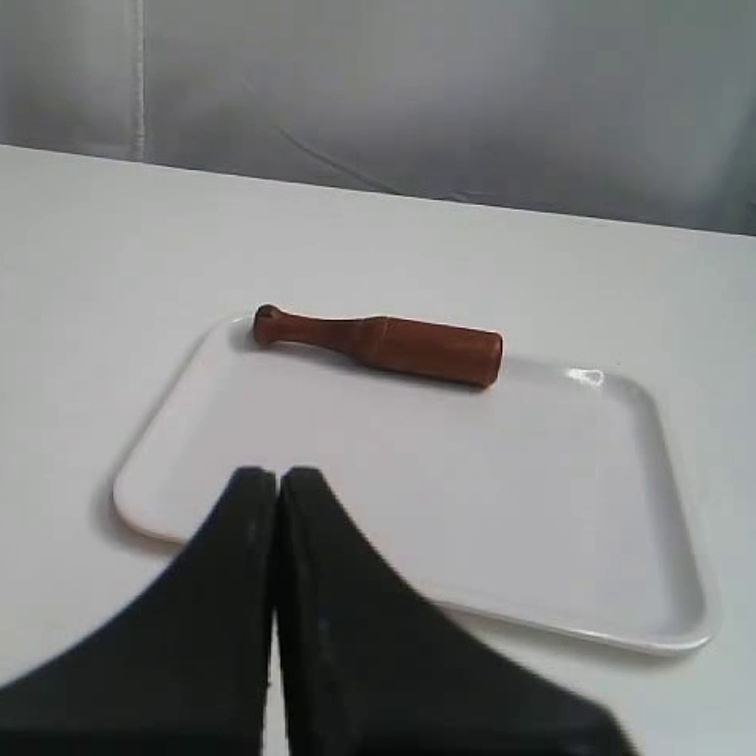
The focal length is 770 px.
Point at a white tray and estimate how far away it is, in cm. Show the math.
Pixel: (522, 503)
Edges: (164, 405), (690, 527)
Size in pixels = sqrt((690 - 164)**2 + (527 - 405)**2) = 540 px
True size ~ 26.6 cm
Depth = focal length * true size / size in pixels = 770 * 26.6 / 540 = 37.9 cm
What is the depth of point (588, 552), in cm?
35.6
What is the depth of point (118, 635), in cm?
7.0
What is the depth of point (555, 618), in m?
0.32
